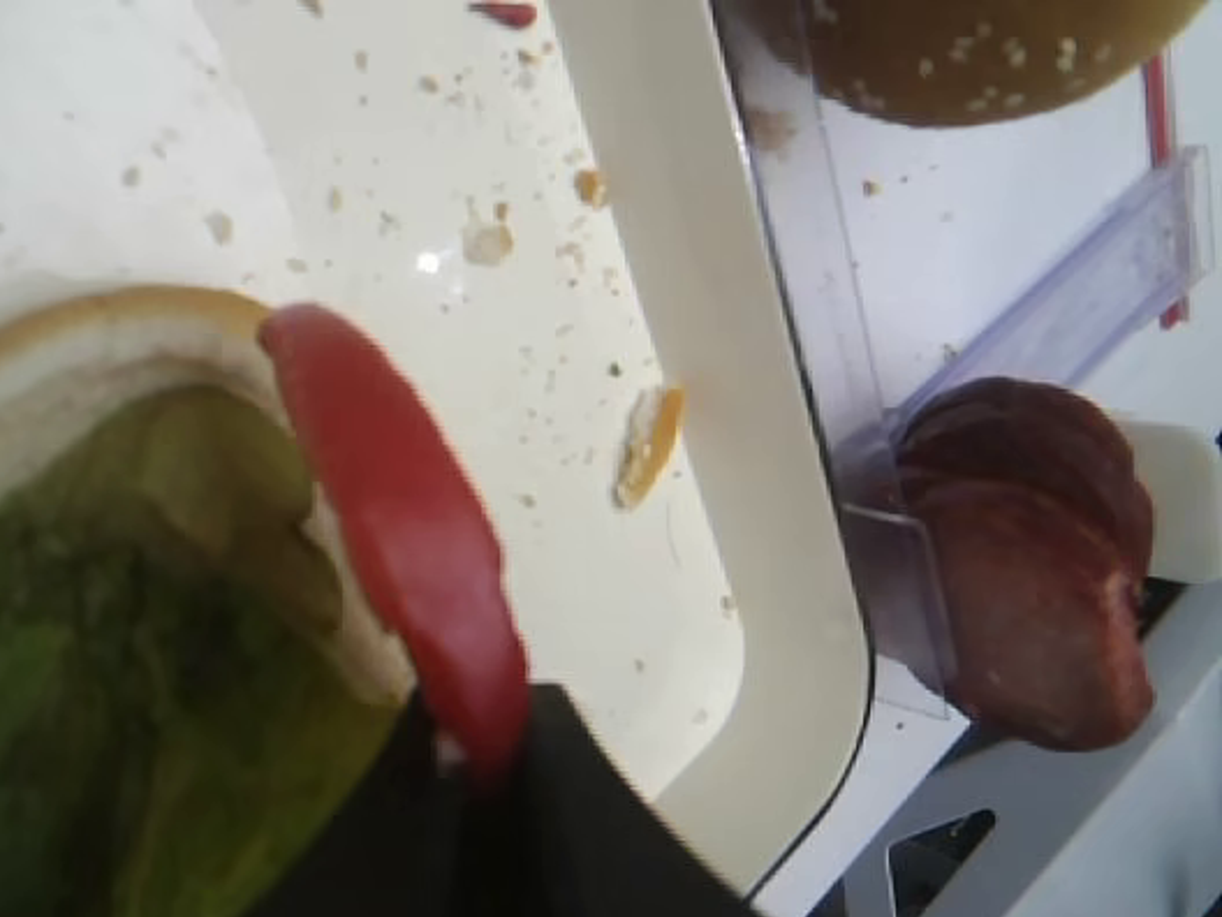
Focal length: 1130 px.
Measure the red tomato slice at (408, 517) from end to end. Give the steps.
Actual size ~ 4.6 cm
Endpoints: (312, 307), (515, 749)
Size in pixels = sqrt((515 - 312)**2 + (749 - 307)**2) = 486 px
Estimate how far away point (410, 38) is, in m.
0.162
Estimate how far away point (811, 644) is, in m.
0.226
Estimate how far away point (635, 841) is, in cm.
8.4
